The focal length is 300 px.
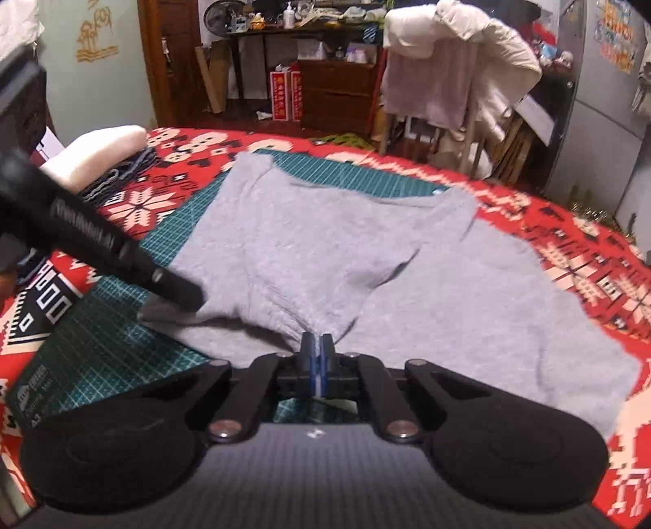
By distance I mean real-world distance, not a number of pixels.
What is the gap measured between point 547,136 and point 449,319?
163.8cm

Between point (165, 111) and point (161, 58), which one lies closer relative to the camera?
point (161, 58)

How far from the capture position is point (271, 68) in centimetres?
203.5

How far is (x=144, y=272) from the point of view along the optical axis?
0.466 feet

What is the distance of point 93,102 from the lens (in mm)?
1077

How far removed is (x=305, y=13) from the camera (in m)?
1.397

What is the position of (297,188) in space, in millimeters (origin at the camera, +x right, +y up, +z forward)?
(-17, 83, 313)

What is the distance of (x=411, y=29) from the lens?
2.097 ft

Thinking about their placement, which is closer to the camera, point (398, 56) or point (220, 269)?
point (220, 269)

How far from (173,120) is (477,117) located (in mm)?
1711

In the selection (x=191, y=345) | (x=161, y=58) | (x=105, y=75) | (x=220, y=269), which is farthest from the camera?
(x=161, y=58)

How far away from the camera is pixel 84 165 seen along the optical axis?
0.961 ft

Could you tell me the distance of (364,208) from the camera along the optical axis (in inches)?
11.43

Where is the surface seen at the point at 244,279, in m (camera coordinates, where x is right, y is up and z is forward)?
(-0.050, -0.009, 0.214)

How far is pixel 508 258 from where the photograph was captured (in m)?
0.244

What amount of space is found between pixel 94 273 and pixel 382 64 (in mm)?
1736

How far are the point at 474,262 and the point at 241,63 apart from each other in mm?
2600

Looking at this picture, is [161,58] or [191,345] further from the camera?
[161,58]

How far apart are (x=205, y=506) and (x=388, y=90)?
3.718 ft

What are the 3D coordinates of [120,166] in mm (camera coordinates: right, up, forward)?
(-281, 145, 356)

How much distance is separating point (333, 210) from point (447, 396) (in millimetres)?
233

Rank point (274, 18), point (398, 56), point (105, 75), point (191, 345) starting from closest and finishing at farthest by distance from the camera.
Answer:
point (191, 345) < point (398, 56) < point (105, 75) < point (274, 18)

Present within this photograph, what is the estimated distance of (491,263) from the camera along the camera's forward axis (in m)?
0.239
